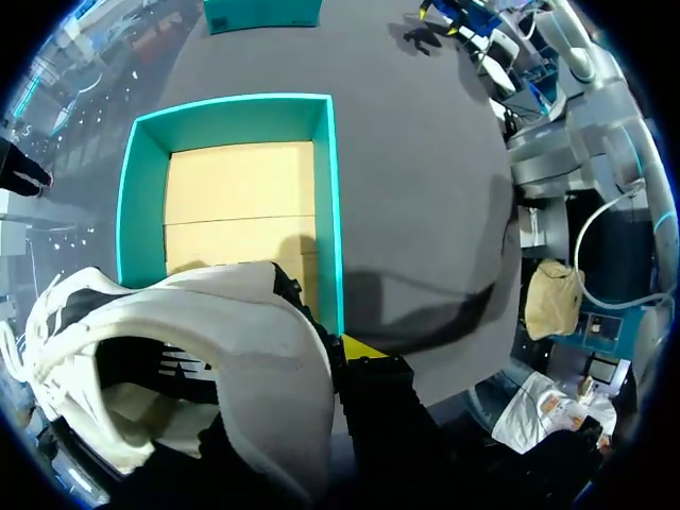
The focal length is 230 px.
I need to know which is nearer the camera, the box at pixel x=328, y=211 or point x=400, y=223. It's the box at pixel x=328, y=211.
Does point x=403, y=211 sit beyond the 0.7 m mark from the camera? no
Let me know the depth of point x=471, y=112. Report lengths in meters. Around 0.476 m.
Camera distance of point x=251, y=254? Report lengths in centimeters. I'd say 36.4 cm.
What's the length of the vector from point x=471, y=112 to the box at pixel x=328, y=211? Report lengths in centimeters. Somewhere around 59.5 cm.
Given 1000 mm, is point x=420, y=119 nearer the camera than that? yes
